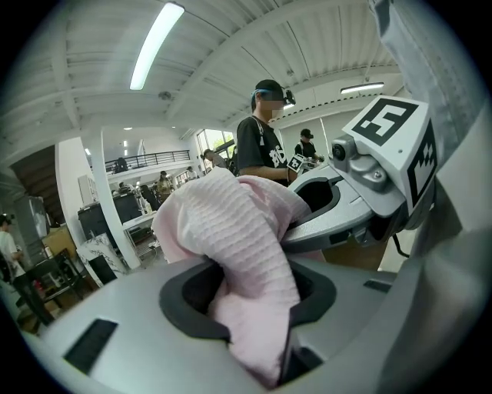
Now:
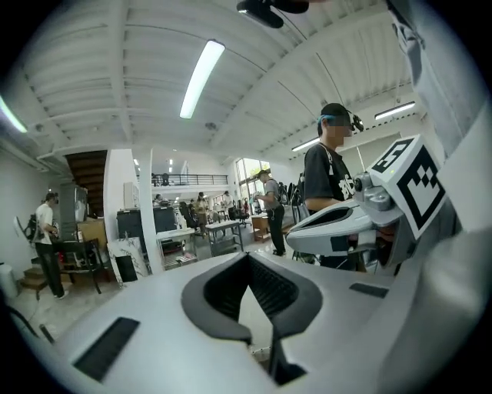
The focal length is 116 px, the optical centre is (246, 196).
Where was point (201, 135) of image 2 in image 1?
[154, 107]
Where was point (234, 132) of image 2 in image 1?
[192, 101]
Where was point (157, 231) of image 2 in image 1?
[123, 221]
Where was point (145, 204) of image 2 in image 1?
[104, 195]
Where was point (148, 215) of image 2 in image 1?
[110, 206]
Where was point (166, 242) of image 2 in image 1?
[134, 231]
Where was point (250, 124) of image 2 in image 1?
[209, 91]
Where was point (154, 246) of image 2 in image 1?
[123, 238]
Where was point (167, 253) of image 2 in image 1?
[139, 242]
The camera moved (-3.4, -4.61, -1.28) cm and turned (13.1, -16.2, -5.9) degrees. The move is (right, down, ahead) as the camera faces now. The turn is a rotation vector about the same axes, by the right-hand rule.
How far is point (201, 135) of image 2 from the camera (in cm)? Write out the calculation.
Same point in image 1: (154, 107)
Lens distortion: too large to triangulate
Depth by eye ≈ 248.3 cm
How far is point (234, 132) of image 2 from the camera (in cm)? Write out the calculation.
Same point in image 1: (192, 101)
Lens distortion: too large to triangulate
Depth by eye ≈ 261.4 cm
